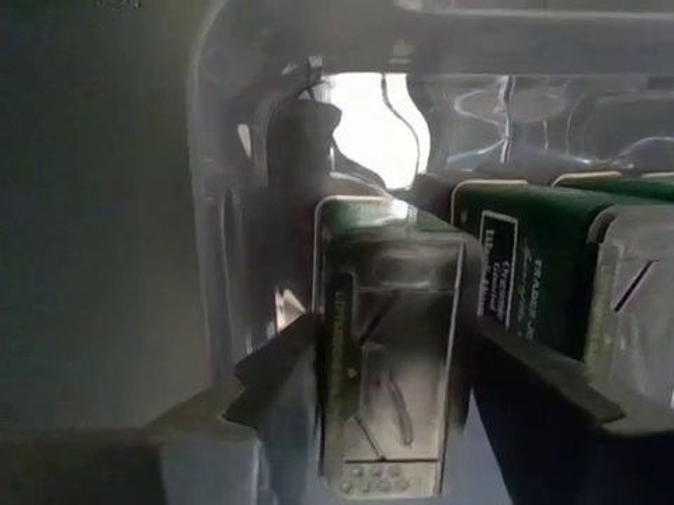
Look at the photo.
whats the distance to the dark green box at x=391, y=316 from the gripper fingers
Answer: Roughly 0.020 metres
